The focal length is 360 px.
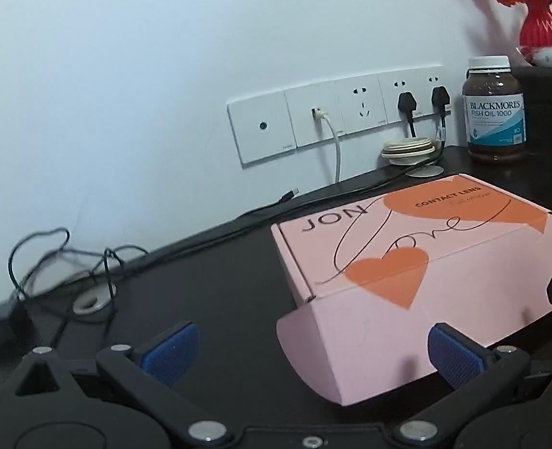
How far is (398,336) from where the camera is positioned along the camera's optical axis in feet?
0.54

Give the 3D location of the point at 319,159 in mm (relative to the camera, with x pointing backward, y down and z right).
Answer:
(-546, -101, 65)

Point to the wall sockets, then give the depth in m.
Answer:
[337,123], 0.538 m

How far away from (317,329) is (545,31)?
745mm

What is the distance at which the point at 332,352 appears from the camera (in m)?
0.16

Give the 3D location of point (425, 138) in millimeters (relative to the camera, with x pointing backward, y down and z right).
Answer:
(-549, -145, 244)

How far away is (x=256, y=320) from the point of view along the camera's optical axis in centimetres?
27.2

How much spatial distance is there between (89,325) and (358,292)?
0.933 feet

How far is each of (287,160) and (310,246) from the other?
0.32 meters

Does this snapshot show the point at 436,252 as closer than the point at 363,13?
Yes

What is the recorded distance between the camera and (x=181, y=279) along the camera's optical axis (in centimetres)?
37.3

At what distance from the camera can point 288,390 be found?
0.642ft

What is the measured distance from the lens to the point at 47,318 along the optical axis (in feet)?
1.17

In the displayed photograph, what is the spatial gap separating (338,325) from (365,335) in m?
0.01

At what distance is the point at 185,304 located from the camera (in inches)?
12.60

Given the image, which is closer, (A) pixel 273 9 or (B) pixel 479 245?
(B) pixel 479 245

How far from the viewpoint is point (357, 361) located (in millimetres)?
163

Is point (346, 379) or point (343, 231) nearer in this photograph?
point (346, 379)
